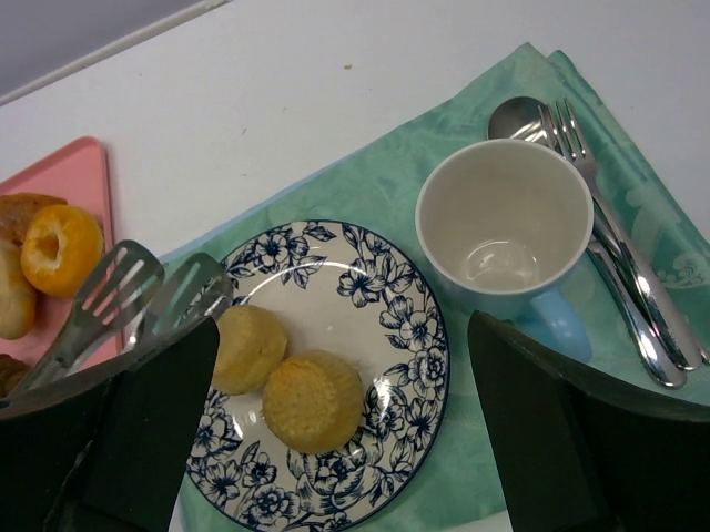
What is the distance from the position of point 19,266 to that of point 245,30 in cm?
33.4

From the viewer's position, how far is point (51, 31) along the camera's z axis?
1.794 feet

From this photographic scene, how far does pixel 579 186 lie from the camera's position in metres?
0.202

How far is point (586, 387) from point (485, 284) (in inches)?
8.68

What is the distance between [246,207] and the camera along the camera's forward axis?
392mm

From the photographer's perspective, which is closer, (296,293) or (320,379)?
(320,379)

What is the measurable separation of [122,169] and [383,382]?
0.368 meters

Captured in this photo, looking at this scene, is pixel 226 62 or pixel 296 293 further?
pixel 226 62

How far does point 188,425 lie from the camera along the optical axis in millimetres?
124

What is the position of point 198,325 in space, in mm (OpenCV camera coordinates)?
(-49, 17, 134)

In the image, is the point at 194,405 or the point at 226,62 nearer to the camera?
the point at 194,405

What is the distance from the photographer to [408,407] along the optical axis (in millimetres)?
280

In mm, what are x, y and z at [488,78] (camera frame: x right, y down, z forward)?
(103, -150, 341)

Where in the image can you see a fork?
[599, 212]

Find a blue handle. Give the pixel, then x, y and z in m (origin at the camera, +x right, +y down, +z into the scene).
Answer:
(559, 325), at (0.091, 0.025, 0.197)

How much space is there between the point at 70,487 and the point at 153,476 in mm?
31

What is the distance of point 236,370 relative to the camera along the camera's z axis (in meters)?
0.283

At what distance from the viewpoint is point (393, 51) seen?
0.397 metres

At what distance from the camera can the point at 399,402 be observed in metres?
0.285
